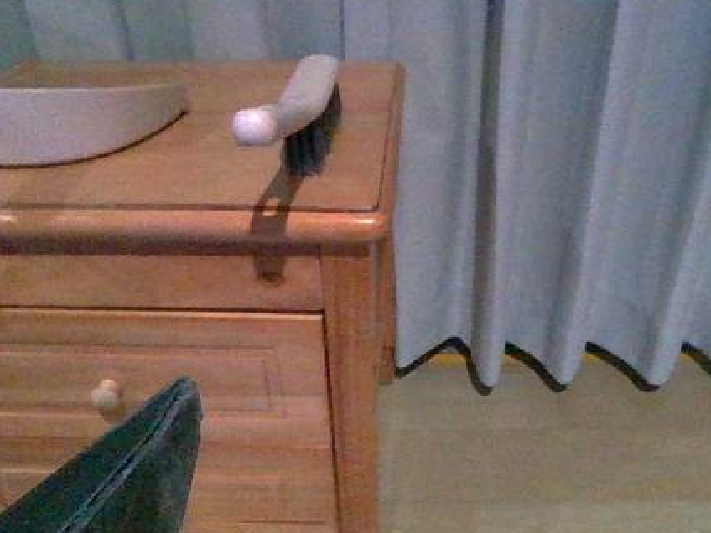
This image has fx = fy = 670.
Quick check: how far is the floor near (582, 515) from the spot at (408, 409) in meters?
0.298m
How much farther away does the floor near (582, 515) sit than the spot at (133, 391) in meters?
0.257m
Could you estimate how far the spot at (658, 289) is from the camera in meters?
0.963m
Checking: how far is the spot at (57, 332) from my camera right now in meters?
0.549m
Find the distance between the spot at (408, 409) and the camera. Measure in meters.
1.026m
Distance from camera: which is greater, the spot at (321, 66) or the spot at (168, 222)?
The spot at (321, 66)
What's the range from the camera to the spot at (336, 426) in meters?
0.592m
